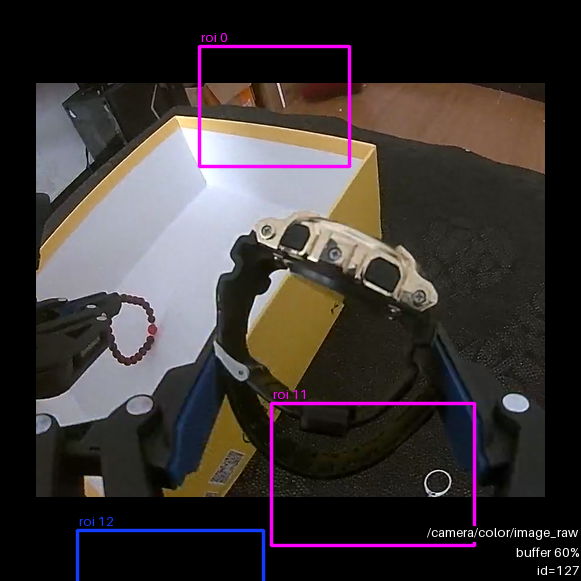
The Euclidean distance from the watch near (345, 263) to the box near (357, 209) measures 174 mm.
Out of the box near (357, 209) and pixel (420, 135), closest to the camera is the box near (357, 209).
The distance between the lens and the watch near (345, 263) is 89 mm.
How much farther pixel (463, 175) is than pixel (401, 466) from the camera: 132 mm.
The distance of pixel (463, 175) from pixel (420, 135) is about 865 mm.
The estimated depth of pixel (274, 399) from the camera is 100 mm.
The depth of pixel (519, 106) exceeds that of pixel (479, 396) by 1002 mm.
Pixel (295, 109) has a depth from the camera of 1332 mm.
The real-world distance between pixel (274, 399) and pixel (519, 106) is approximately 1500 mm.
